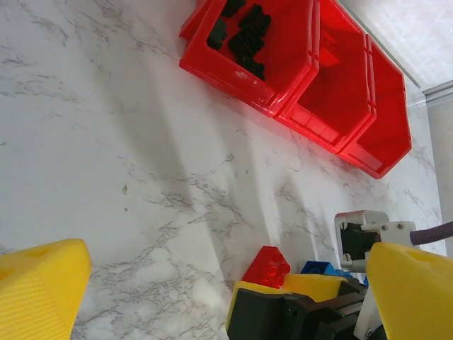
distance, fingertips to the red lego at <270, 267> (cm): 19.5
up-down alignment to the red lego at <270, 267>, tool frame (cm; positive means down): 14.7
